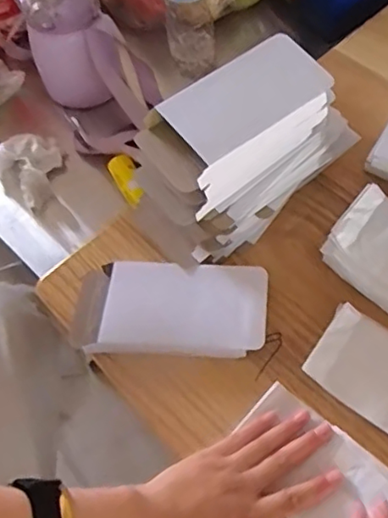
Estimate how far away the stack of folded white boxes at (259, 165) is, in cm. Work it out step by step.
Edges: (145, 235), (317, 64)
Real span ≈ 25.2 cm
Apparent span = √((317 − 145)² + (235 − 64)²) = 243 px
Focal length ≈ 570 px
Depth = focal length × real span / apparent span = 570 × 25.2 / 243 = 59.1 cm
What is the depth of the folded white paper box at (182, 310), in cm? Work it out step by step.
Edges: (76, 306), (266, 311)
Real span ≈ 18.6 cm
Apparent span = √((266 − 76)² + (311 − 306)²) = 190 px
Depth = focal length × real span / apparent span = 570 × 18.6 / 190 = 55.8 cm
